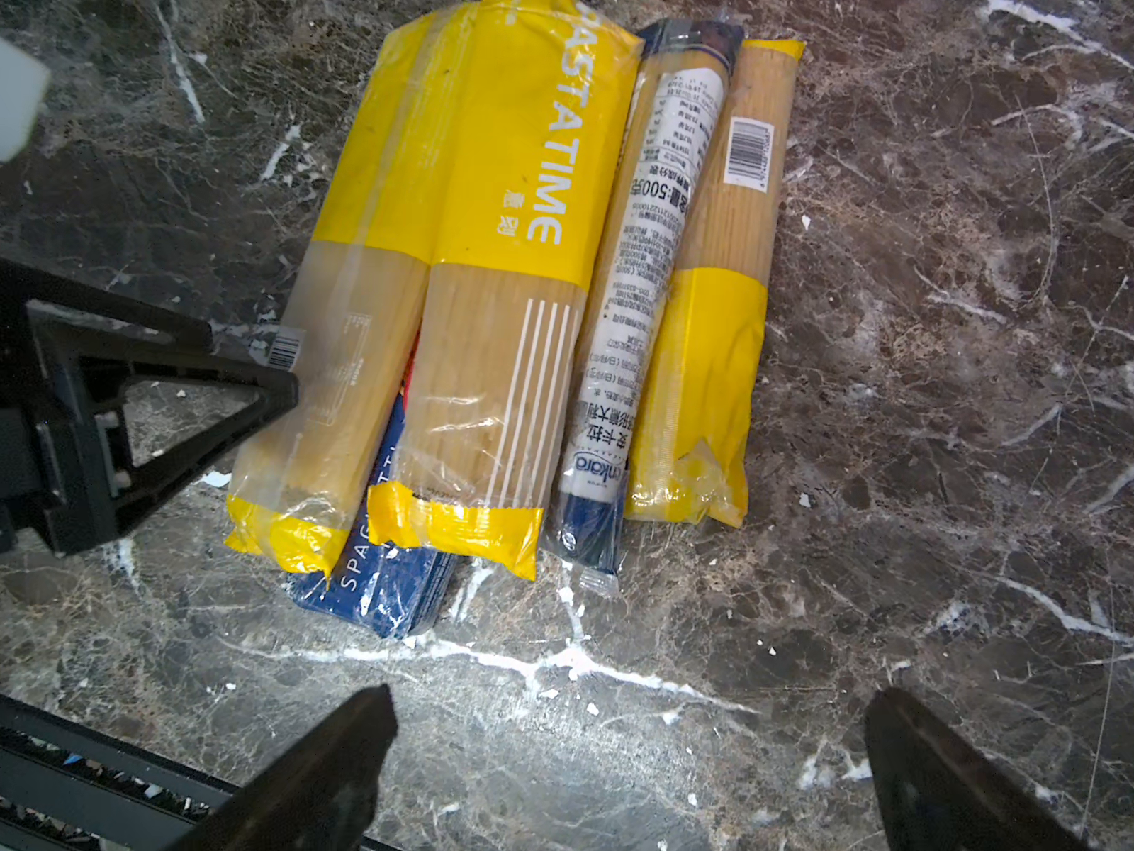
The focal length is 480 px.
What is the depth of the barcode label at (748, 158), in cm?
26.2
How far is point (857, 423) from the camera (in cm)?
27.6
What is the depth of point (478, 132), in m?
0.235
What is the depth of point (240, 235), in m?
0.287
